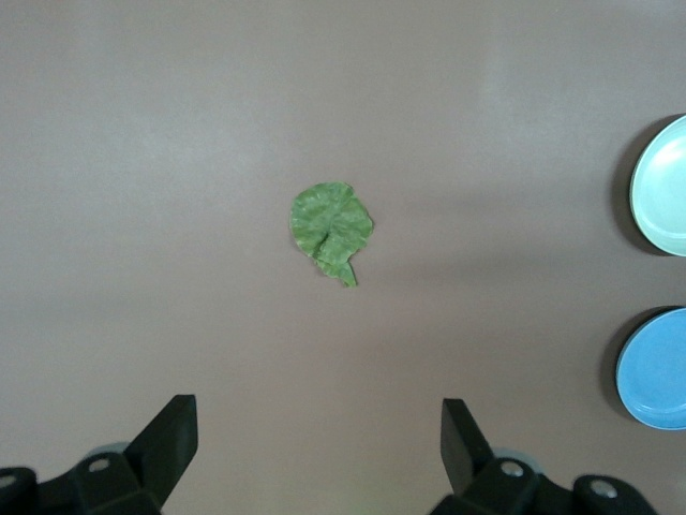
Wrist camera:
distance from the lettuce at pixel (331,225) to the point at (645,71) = 0.469 metres
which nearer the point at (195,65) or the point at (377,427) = the point at (195,65)
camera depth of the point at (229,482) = 0.645 metres
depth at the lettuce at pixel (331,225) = 0.571 metres
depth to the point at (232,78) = 0.537 metres
